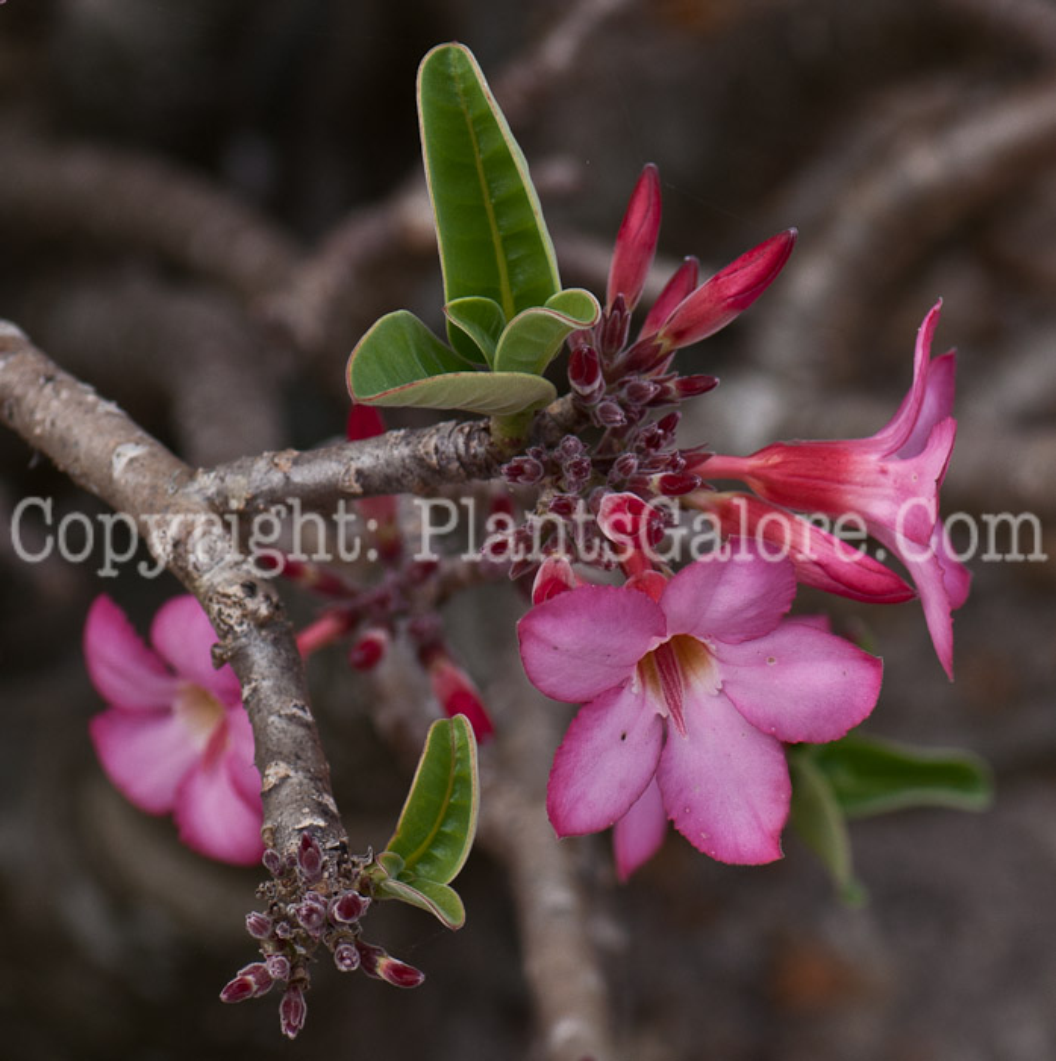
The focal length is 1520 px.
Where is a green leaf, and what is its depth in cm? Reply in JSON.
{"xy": [479, 193], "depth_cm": 24.7}
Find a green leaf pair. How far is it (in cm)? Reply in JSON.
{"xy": [476, 266], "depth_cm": 24.8}
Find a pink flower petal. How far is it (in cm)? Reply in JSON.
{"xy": [726, 784], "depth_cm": 24.0}
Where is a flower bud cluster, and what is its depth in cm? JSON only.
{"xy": [309, 925], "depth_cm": 20.9}
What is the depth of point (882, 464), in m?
0.256
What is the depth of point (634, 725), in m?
0.241
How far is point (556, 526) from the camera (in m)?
0.248
